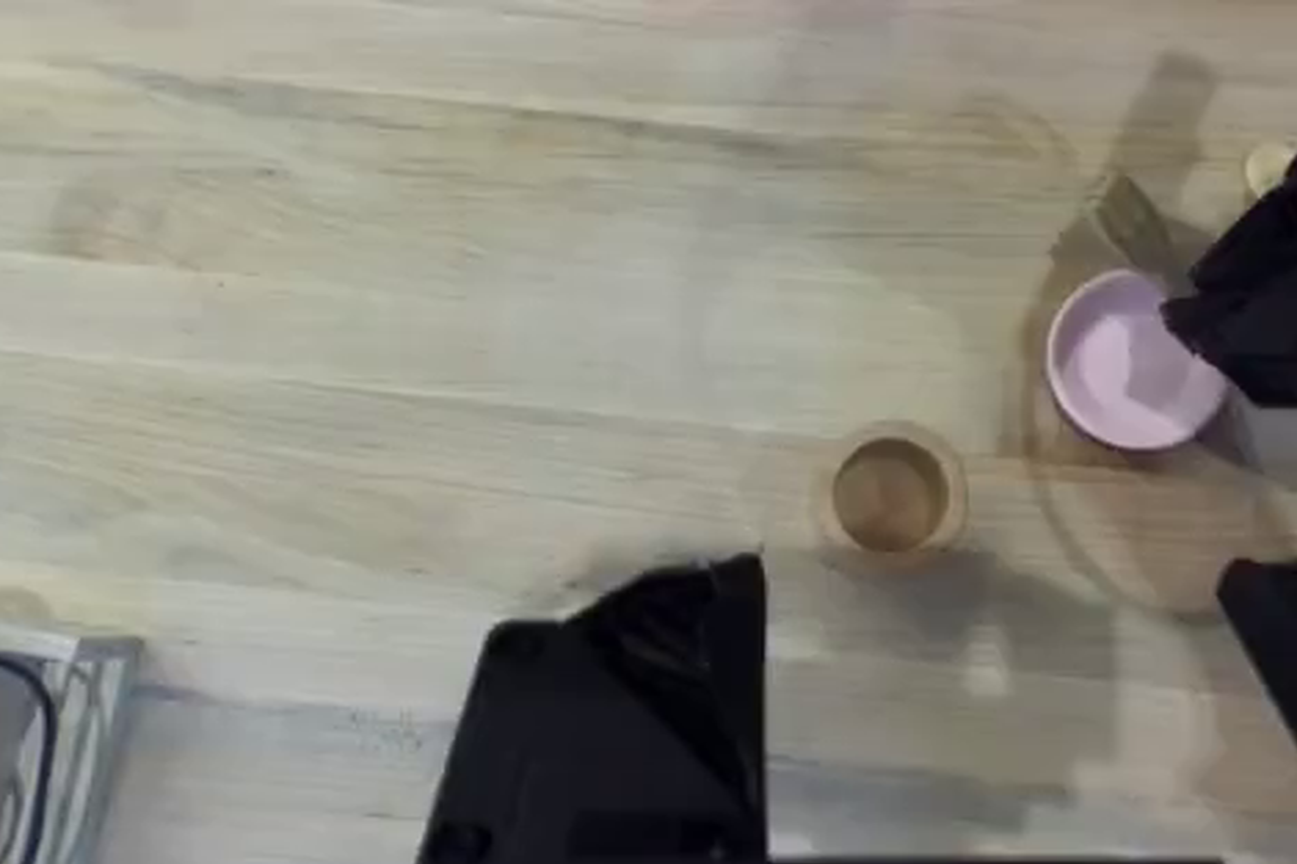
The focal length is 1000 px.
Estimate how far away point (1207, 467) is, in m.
0.439
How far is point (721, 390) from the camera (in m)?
0.445
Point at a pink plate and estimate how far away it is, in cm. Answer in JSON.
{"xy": [1141, 390], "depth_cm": 43.7}
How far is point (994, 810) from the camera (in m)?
0.423
